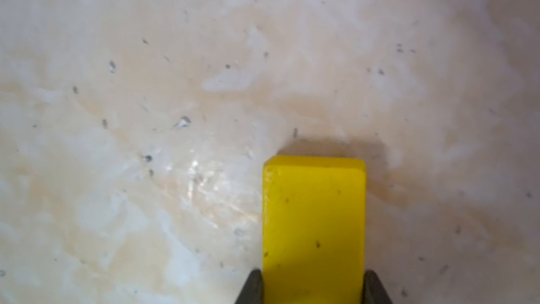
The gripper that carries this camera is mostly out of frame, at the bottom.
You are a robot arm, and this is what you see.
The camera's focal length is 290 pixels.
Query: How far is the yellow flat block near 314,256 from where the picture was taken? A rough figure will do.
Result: The camera is 9 cm from the yellow flat block near 314,256.
